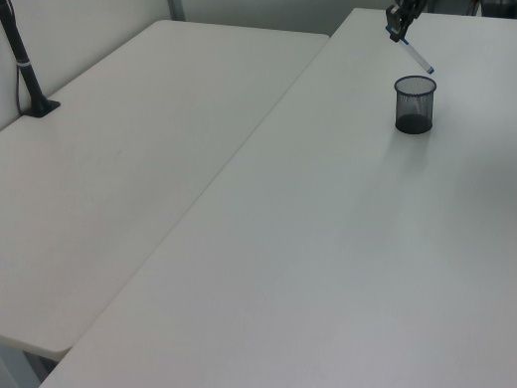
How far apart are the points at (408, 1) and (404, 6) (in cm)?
1.2
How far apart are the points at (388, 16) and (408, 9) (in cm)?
4.4
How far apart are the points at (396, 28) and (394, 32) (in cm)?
3.7
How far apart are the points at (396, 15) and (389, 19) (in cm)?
3.3
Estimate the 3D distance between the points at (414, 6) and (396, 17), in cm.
4.8
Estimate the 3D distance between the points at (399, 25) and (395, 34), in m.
0.040
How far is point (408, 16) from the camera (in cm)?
125.2
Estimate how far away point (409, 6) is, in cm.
123.6
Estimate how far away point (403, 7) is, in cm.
122.4
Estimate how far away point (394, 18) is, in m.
1.225
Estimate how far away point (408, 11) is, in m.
1.246
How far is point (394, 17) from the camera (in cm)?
122.2
